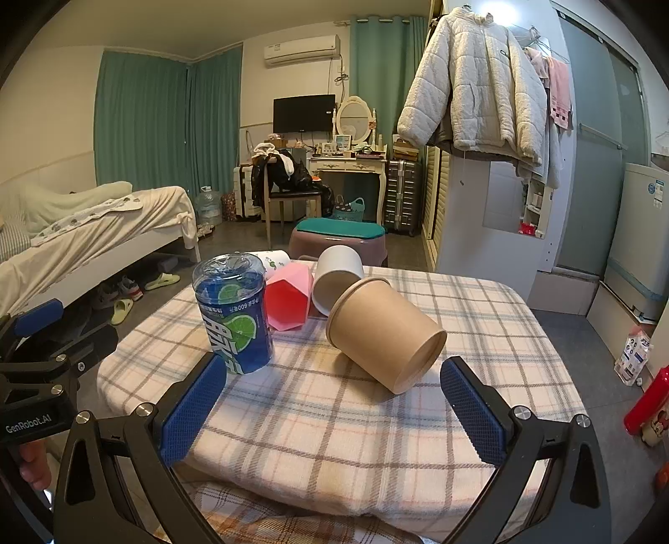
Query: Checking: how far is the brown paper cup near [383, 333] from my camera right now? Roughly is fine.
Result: 21 cm
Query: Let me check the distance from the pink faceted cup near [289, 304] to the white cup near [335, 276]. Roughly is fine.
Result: 6 cm
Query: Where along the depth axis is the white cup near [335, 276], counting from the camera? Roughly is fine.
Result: 31 cm
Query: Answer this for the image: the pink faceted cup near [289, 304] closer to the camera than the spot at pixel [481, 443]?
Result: No
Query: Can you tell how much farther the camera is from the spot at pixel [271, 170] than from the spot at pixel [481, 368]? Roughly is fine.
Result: 147 cm
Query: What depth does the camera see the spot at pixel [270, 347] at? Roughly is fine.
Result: 26 cm
